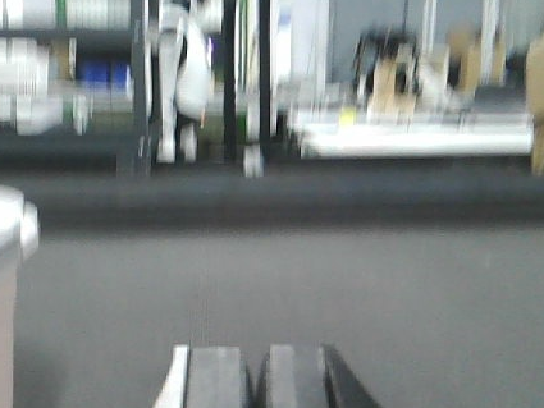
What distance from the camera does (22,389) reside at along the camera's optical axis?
1.585 feet

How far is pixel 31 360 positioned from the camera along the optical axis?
537mm

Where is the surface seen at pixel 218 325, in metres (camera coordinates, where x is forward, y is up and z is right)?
(0.598, -0.116, -0.051)

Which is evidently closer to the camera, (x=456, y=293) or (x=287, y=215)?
(x=456, y=293)

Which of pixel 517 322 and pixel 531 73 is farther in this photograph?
pixel 531 73

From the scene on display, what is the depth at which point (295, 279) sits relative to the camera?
2.381ft

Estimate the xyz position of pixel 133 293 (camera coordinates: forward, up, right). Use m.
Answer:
(0.692, -0.099, -0.153)

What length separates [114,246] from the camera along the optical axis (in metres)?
0.883

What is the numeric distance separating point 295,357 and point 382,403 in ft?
1.248

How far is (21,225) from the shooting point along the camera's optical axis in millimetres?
389

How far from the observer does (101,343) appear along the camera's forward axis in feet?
1.855

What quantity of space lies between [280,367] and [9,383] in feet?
1.146

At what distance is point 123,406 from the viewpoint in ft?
1.494

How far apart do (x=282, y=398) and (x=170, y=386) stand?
0.018 meters

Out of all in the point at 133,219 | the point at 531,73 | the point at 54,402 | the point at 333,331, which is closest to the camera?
the point at 54,402

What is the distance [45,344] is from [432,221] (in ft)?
2.000

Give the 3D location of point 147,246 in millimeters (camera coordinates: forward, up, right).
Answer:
(879, -59, -174)

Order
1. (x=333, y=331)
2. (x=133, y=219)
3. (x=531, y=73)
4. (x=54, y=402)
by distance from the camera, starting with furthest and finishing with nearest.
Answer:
(x=531, y=73) → (x=133, y=219) → (x=333, y=331) → (x=54, y=402)

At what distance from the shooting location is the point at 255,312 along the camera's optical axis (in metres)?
0.629

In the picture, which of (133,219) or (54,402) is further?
(133,219)

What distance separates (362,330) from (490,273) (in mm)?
229

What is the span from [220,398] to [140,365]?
451 mm

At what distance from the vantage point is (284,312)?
62.9 cm
